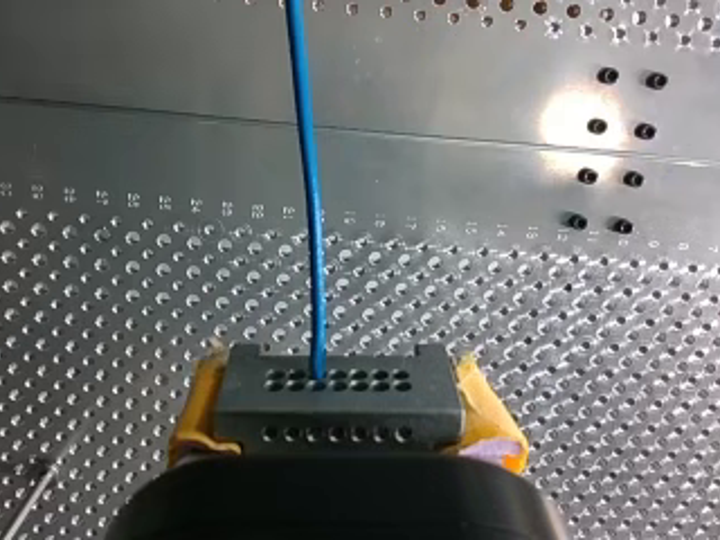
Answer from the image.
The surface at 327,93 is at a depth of 16.4 in.
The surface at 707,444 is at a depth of 19.8 in.
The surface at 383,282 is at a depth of 17.9 in.
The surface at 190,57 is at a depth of 16.0 in.
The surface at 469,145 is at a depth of 17.0 in.
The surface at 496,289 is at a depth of 18.1 in.
